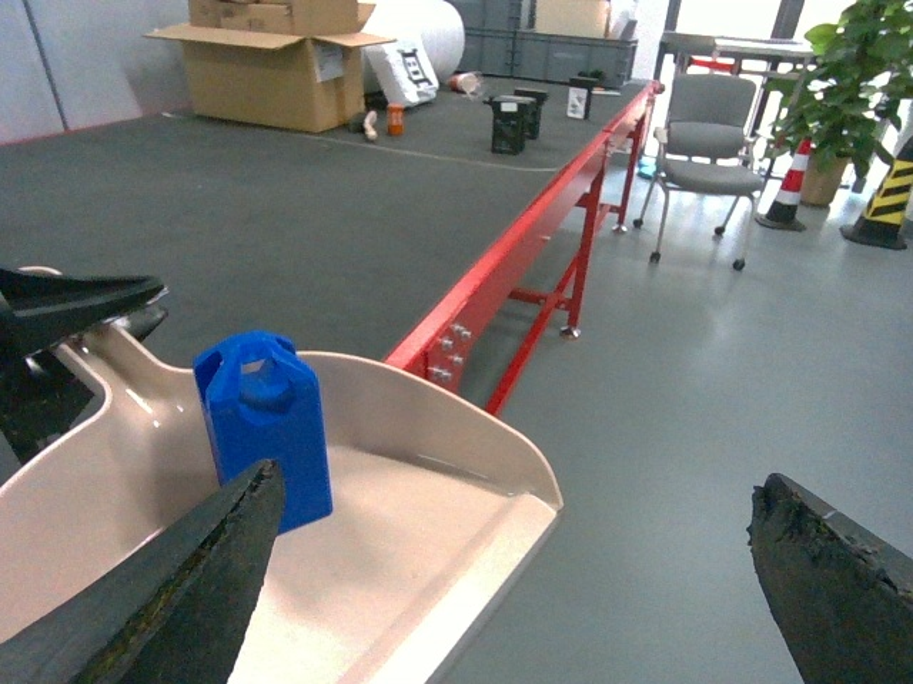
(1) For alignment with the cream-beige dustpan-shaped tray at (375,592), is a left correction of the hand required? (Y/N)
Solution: Y
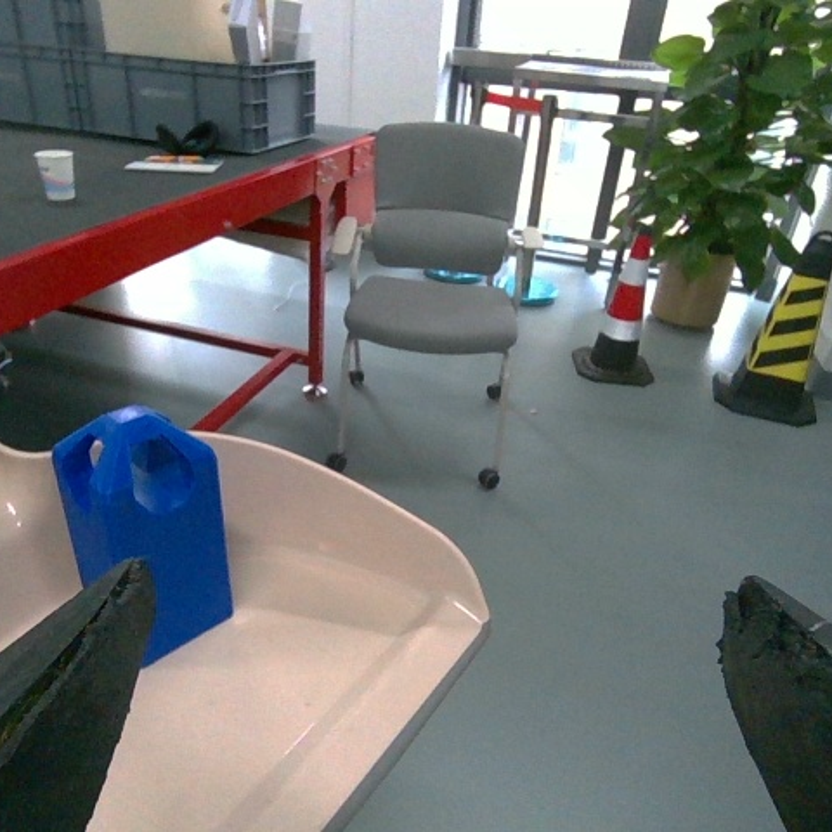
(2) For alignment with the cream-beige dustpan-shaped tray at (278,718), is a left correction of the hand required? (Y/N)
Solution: Y
